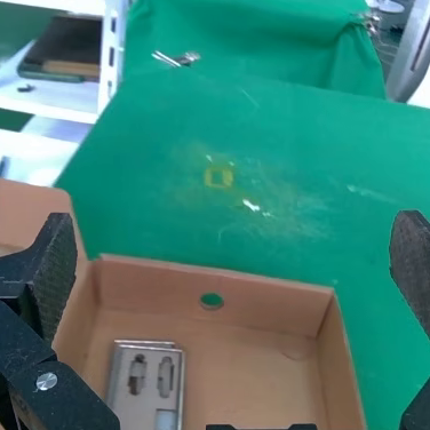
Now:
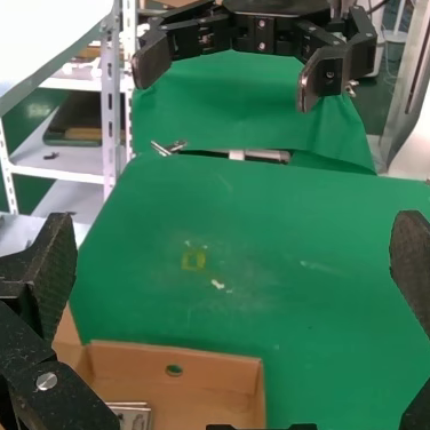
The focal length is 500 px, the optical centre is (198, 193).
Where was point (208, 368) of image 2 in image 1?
[260, 298]
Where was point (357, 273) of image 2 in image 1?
[417, 204]
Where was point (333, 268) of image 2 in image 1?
[388, 196]
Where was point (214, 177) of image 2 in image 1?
[236, 92]
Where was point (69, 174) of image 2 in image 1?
[48, 109]
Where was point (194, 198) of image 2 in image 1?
[214, 111]
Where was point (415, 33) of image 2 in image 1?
out of view
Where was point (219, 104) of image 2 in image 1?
[225, 32]
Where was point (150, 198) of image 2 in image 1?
[160, 108]
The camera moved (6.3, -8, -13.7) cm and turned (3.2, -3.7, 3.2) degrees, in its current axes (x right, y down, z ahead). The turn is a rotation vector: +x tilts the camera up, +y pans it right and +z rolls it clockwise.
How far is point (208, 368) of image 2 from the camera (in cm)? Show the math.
In image 1: (260, 298)
Lens distortion: small
Corrected for the turn = (260, 298) rotated by (-3.2, 3.7, -3.2) degrees = (301, 324)
Disparity in x = 301 - 208 = 93 px
Pixels from centre = 301 - 198 = 103 px
Depth = (focal length * move right - pixels from centre * move ahead) / disparity = (500 * 6.3 - 103 * (-13.7)) / 93 = (3150 - (-1411.1)) / 93 = 4561.1 / 93 = 49.0 cm
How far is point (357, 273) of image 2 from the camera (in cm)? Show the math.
In image 1: (417, 204)
Lens distortion: small
Corrected for the turn = (417, 204) rotated by (-3.2, 3.7, -3.2) degrees = (458, 219)
Disparity in x = 458 - 357 = 101 px
Pixels from centre = 458 - 198 = 260 px
Depth = (focal length * move right - pixels from centre * move ahead) / disparity = (500 * 6.3 - 260 * (-13.7)) / 101 = (3150 - (-3562)) / 101 = 6712 / 101 = 66.5 cm
